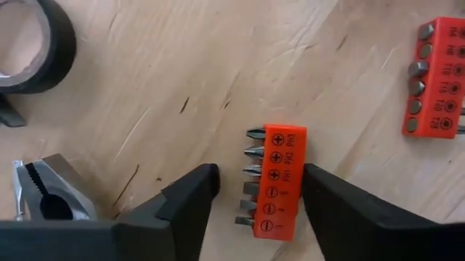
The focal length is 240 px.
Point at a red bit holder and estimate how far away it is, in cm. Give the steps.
Location: (437, 69)
Edges: (432, 137), (437, 18)
Apparent size = √((437 - 432)² + (137 - 18)²) = 119 px
Physical size ≈ 4.5 cm
Distance from the camera = focal length × physical size / apparent size = 240 × 4.5 / 119 = 9.1 cm
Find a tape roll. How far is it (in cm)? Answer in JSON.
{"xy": [42, 75], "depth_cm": 8.5}
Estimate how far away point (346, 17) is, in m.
0.09
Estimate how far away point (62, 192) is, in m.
0.08
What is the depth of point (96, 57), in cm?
8.6
